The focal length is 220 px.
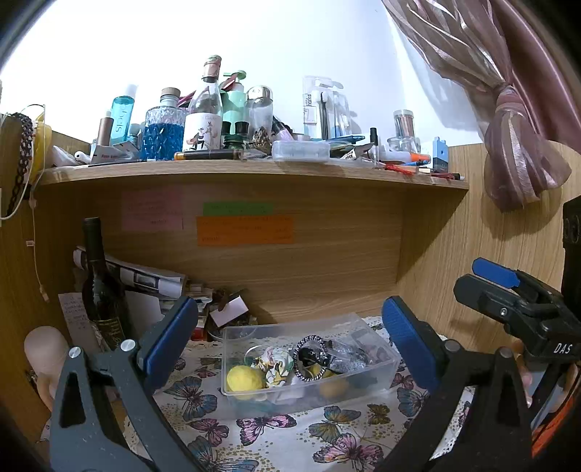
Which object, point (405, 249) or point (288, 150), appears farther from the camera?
point (405, 249)

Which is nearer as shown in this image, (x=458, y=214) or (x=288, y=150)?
(x=288, y=150)

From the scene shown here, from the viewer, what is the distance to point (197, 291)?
1.330 ft

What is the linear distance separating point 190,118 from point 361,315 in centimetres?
62.3

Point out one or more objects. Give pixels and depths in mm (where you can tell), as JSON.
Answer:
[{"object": "dark wine bottle", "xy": [102, 287], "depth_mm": 213}, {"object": "yellow ball", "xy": [245, 378], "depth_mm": 236}, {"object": "beaded ring", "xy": [309, 358]}, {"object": "floral scrunchie", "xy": [277, 363], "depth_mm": 262}, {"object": "clear plastic box", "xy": [389, 367]}, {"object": "crowded shelf", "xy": [254, 170], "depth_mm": 239}]

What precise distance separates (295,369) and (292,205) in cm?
33.1

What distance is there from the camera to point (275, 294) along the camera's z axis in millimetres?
511

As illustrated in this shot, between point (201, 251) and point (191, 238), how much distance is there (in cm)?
3.5

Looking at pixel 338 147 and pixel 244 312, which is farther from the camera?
pixel 244 312

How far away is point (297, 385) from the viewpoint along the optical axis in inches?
9.25

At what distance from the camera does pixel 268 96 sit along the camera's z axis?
32.9 cm

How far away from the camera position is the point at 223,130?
0.31 meters

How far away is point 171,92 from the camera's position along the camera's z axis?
23.4 cm

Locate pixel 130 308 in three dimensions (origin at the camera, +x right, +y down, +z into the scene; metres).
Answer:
(-0.275, 0.129, 0.295)

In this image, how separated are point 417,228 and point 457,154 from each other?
0.746 feet

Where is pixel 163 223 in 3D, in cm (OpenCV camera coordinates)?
(-26.4, -2.2, 41.5)

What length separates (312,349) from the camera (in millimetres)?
331

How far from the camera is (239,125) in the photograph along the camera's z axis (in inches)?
12.31
